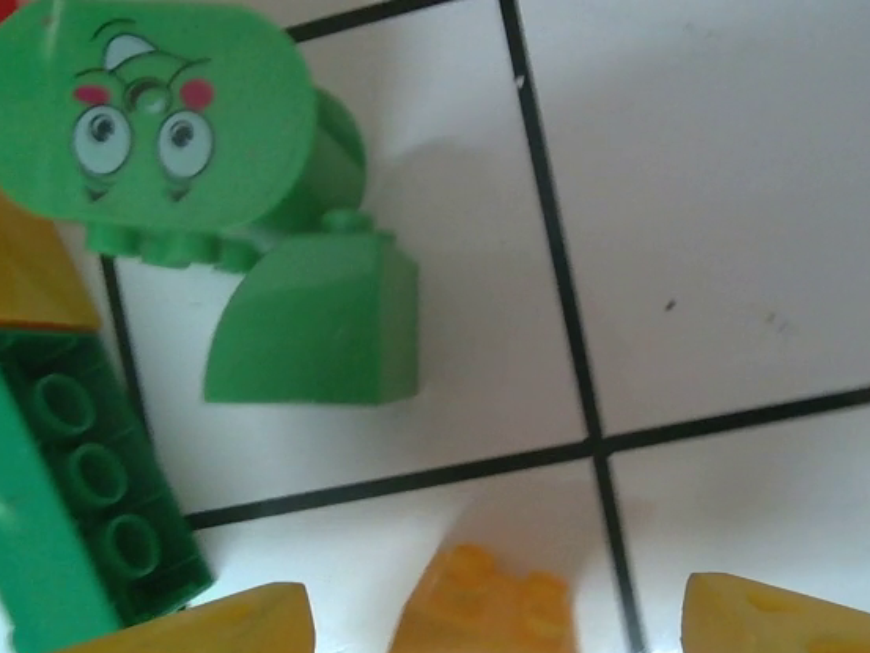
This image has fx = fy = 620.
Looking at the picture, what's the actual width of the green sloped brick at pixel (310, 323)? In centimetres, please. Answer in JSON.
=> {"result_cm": 3.7}
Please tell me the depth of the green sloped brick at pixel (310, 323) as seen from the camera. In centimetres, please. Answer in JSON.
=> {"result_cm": 10.4}
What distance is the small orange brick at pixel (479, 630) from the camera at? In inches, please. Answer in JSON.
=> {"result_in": 4.4}
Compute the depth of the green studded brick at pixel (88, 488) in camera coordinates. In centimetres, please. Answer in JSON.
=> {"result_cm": 12.4}
